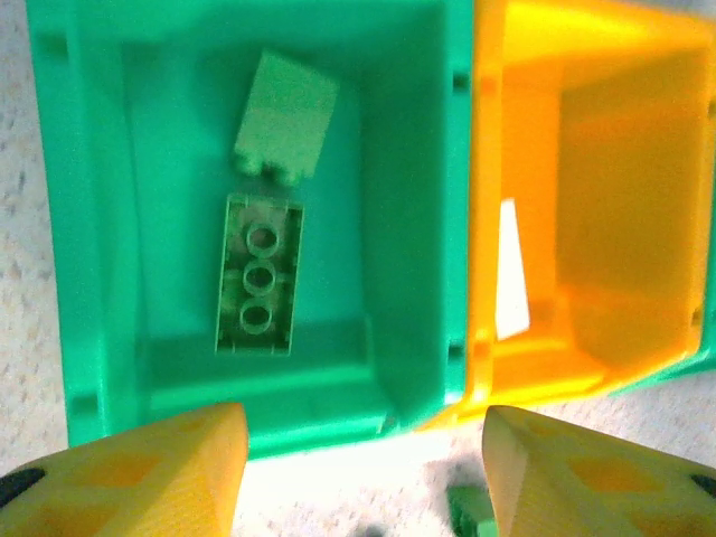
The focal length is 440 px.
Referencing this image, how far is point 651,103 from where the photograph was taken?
195 mm

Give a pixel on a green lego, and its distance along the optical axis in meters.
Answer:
(470, 509), 0.236 meters

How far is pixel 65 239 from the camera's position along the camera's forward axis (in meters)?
0.106

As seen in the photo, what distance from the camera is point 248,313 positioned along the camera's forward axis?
18.1 centimetres

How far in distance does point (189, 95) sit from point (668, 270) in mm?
222

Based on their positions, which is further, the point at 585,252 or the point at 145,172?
the point at 585,252

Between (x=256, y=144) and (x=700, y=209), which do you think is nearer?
(x=256, y=144)

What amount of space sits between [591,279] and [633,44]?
0.115 metres

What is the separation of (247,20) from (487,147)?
0.089 m

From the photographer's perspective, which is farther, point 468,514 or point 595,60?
point 468,514

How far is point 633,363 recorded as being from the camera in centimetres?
21.3

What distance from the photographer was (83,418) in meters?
0.113

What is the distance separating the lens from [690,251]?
186mm

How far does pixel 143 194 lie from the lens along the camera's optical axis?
177 millimetres

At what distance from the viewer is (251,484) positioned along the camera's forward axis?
21.2 centimetres

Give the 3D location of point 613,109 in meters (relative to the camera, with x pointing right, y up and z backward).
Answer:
(0.126, 0.078, -0.212)

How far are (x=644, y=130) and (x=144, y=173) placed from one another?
0.222 metres

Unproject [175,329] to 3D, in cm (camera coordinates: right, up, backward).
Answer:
(-7.9, -2.7, -18.8)
